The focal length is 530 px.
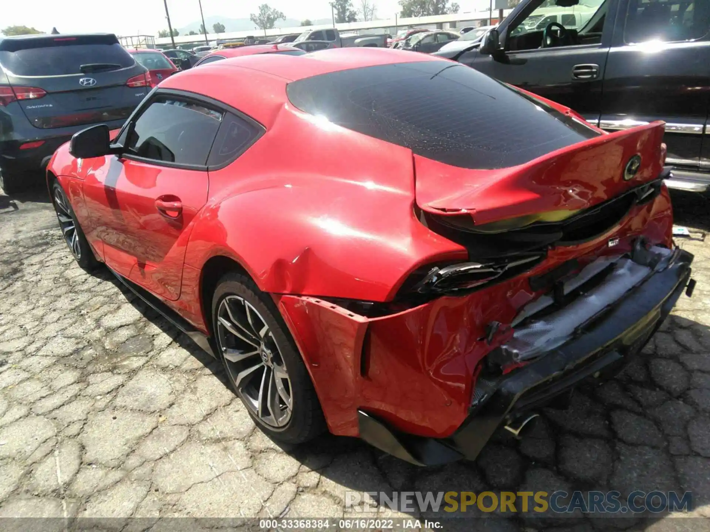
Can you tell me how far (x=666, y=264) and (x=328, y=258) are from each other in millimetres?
1485

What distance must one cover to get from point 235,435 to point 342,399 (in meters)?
0.83

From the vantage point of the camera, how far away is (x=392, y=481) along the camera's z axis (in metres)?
2.13

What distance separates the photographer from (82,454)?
2.44 m

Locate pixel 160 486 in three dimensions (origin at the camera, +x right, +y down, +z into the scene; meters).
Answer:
(-0.81, 0.93, 2.22)

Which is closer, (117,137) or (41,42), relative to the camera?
(117,137)

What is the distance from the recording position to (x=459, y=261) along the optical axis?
162 cm

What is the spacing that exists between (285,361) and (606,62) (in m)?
3.72

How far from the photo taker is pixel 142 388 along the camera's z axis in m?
2.87

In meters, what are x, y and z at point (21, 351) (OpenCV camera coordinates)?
(-2.09, 0.54, 3.32)

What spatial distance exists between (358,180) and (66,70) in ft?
18.8

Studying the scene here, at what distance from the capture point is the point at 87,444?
98.1 inches

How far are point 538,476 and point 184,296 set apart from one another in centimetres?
182

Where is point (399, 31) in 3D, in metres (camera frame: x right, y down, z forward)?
(5.17, -27.15, 61.31)

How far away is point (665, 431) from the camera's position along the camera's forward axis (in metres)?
2.22

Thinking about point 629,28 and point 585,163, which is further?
point 629,28

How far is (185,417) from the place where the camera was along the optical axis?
8.57 ft

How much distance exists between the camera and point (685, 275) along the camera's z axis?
2270mm

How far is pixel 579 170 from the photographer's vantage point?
5.71 feet

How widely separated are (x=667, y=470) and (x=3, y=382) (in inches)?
132

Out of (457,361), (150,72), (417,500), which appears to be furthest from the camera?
(150,72)

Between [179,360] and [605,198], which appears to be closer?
[605,198]

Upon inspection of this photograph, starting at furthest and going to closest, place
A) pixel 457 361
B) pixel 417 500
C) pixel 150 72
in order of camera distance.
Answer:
pixel 150 72 > pixel 417 500 > pixel 457 361
